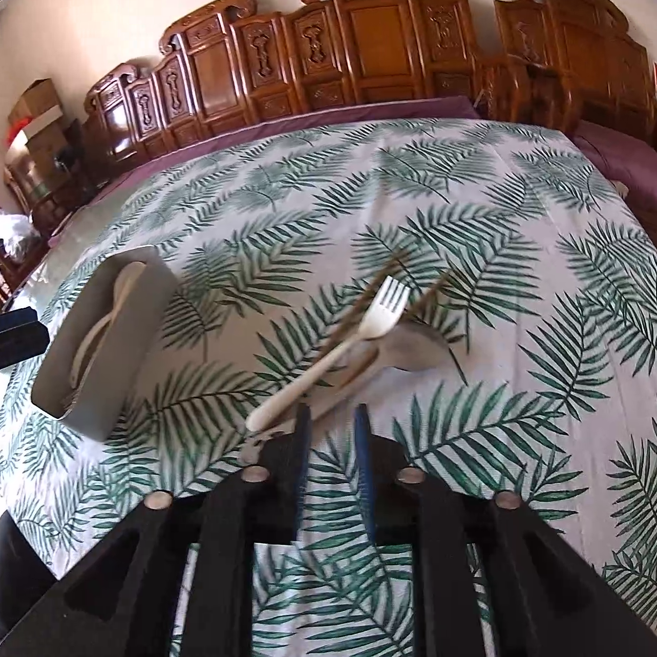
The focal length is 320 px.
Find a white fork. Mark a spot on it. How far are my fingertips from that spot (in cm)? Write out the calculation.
Where the fingertips would meet: pixel (334, 424), depth ≈ 12.9 cm
White fork: pixel (383, 313), depth ≈ 23.2 cm
Forward = object depth - fingertip depth = 23.2 - 12.9 = 10.3 cm
Right of the fingertips ≈ 3.7 cm
Down from the fingertips ≈ -5.4 cm
Distance = √(forward² + right² + down²) = √(10.3² + 3.7² + (-5.4)²) = 12.2 cm
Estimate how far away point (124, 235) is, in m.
0.474
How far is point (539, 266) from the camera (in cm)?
23.4
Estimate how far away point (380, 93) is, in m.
0.902
